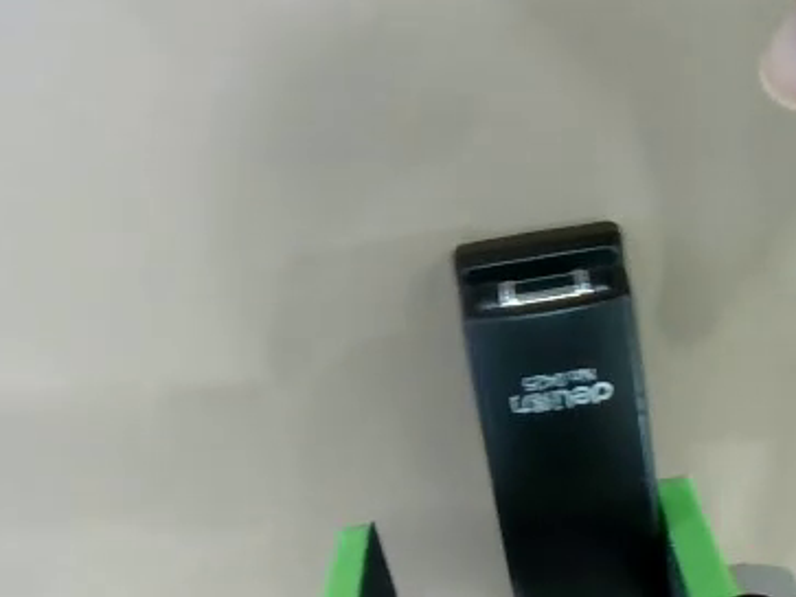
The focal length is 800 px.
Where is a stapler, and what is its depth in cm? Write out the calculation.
Position in the image: (562, 503)
Edge pixels: (500, 525), (659, 503)
Apparent size = √((659 - 500)² + (525 - 503)²) = 161 px
True size ≈ 2.8 cm
Distance from the camera = focal length · true size / apparent size = 800 · 2.8 / 161 = 13.9 cm
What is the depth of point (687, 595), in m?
0.113
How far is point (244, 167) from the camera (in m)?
0.134
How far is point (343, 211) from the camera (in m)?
0.140
